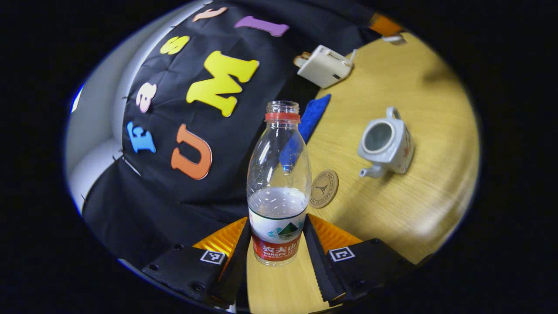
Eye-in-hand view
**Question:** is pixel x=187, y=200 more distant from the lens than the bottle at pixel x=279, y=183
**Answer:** yes

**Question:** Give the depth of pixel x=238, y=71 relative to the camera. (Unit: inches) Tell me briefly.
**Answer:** About 20.6 inches.

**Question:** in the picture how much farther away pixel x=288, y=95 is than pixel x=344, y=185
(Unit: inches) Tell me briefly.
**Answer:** Estimated 13.6 inches.

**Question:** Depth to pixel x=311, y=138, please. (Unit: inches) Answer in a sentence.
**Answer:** I'd say 19.2 inches.

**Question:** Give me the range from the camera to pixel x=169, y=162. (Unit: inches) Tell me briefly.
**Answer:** 26.6 inches.

